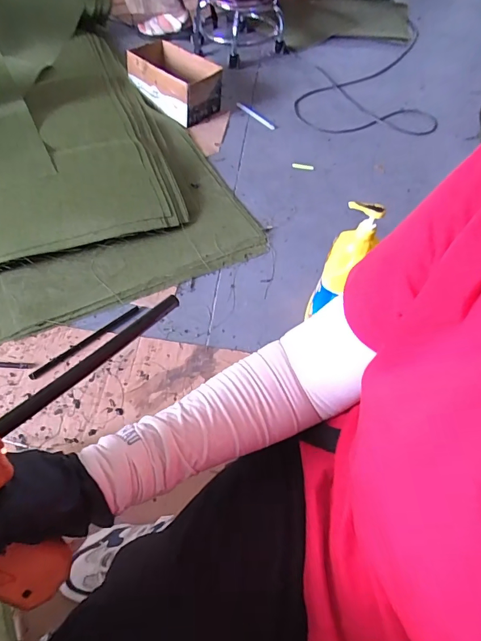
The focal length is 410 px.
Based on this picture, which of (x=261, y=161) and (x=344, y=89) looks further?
(x=344, y=89)

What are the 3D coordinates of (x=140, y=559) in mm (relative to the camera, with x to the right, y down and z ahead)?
(-104, 247, 424)

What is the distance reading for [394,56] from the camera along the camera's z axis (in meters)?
1.749

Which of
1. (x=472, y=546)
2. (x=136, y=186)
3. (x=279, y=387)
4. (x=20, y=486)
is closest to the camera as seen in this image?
(x=472, y=546)

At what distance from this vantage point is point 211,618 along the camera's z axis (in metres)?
0.395

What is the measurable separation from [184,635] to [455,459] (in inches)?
12.36

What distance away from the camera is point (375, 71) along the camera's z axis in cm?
162.8

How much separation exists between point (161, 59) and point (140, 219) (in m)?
0.688

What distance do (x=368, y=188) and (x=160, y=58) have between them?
0.797m

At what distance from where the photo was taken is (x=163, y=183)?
1083 millimetres

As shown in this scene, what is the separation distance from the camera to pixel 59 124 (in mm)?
1089

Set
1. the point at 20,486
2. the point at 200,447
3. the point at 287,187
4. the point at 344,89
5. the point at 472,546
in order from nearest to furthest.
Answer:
the point at 472,546
the point at 20,486
the point at 200,447
the point at 287,187
the point at 344,89

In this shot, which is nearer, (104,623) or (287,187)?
(104,623)

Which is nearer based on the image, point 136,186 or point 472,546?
point 472,546

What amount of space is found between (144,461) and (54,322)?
66.8 cm

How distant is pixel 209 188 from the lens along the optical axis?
1.149 meters

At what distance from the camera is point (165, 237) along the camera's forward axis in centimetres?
101.3

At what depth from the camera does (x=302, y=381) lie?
37.0 cm

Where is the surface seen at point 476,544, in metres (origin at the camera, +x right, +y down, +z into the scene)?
(0.115, 0.110, 0.214)

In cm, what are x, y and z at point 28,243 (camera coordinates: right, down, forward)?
(-49.4, -18.0, 91.9)

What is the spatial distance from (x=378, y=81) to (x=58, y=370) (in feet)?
5.122

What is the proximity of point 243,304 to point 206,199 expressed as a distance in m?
0.352

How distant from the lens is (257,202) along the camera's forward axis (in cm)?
114.9
